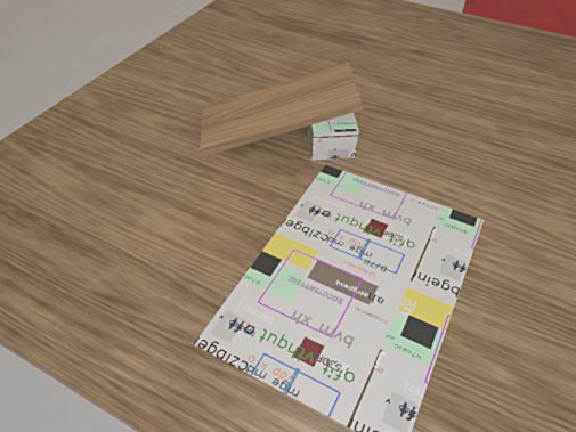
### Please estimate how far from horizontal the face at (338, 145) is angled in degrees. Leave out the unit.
90

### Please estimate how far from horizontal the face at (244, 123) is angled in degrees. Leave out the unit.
17

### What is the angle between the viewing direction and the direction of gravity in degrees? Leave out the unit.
43

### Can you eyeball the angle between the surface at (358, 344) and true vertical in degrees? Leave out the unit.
90

